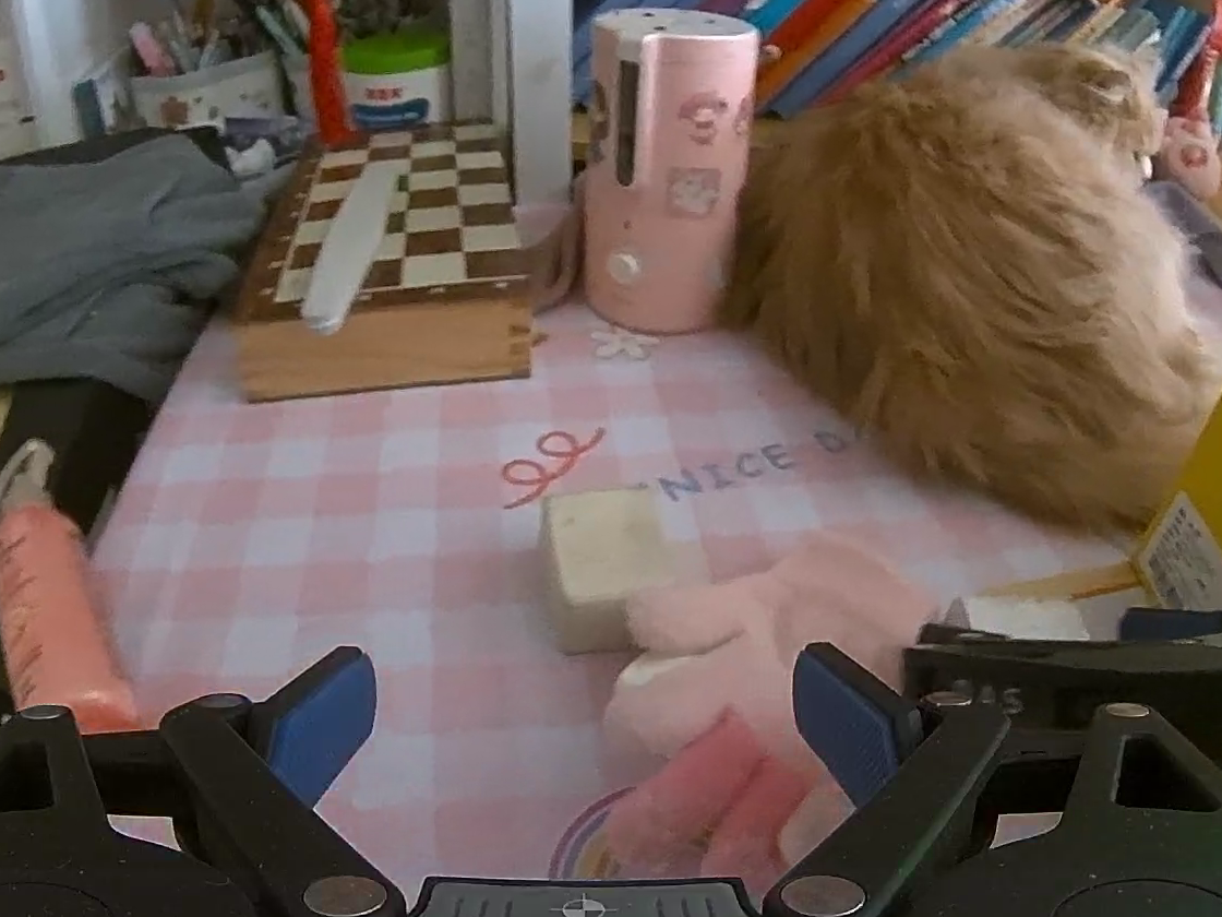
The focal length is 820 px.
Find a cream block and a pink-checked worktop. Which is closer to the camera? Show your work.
Cream block: at (603, 571), depth: about 27.8 cm
Pink-checked worktop: at (367, 516), depth: about 33.3 cm
Depths: 27.8 < 33.3
Closer to the camera: cream block
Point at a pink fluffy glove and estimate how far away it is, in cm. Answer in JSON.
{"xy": [749, 636], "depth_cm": 25.8}
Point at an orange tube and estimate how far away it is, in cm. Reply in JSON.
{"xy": [45, 615], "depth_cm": 23.5}
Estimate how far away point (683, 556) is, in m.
0.32
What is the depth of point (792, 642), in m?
0.26
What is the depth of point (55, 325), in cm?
37.1
